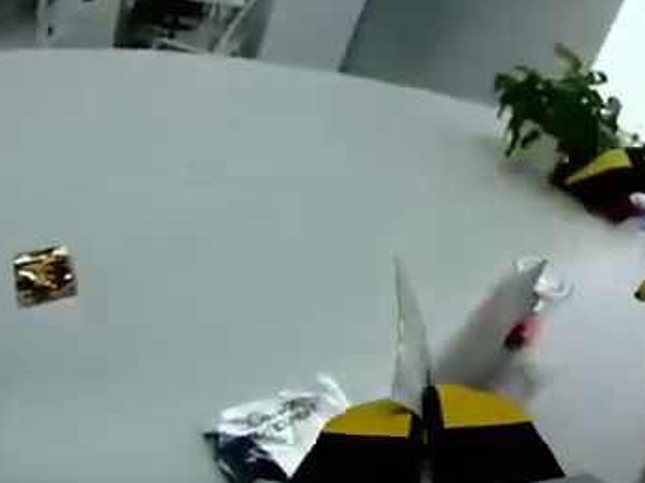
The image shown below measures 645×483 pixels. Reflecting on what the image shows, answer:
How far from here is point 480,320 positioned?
6.70 inches

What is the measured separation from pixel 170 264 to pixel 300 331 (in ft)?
0.46

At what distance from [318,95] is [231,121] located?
31.6 centimetres

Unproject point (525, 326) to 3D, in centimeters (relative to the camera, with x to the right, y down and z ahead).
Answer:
(12.3, 5.6, 21.9)

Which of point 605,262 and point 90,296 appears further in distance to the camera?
point 605,262

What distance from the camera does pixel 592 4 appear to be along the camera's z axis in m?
1.71

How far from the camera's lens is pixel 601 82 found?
2.685 ft

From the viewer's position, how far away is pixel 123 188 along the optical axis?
0.43 m

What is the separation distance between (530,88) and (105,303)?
0.97 meters

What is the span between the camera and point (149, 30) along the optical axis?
279.2 cm

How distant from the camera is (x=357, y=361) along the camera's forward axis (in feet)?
1.10

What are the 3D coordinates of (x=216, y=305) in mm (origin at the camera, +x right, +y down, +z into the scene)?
(-97, 58, 345)

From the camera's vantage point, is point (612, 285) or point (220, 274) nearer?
point (220, 274)

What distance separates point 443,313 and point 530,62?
2.52 m

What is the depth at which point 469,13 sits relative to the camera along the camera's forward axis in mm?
2499

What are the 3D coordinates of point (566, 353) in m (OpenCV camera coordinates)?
(0.283, 0.144, 0.394)

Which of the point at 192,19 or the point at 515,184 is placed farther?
the point at 192,19

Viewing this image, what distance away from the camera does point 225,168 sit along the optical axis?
52.8cm

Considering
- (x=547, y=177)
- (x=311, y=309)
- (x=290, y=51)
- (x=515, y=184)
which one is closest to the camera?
(x=311, y=309)

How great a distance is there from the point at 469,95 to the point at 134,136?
2701 millimetres

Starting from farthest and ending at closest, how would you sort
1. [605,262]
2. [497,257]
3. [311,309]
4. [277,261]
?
[605,262], [497,257], [277,261], [311,309]

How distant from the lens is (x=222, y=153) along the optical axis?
557 millimetres

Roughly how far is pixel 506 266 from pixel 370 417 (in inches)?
19.48
